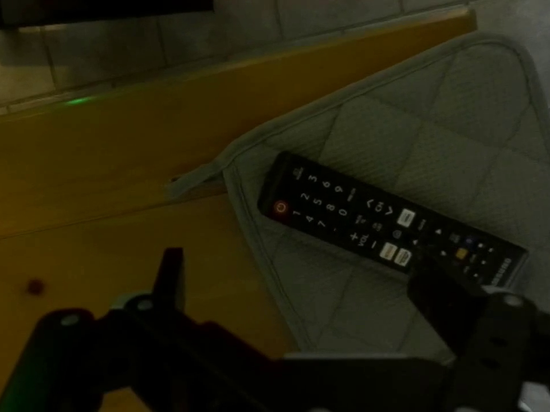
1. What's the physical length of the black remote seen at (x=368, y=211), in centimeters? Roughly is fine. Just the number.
17
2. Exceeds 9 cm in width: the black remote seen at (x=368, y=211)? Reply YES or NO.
NO.
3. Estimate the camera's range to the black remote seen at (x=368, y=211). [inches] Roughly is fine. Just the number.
11
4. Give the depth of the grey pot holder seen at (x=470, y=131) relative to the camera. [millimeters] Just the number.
284
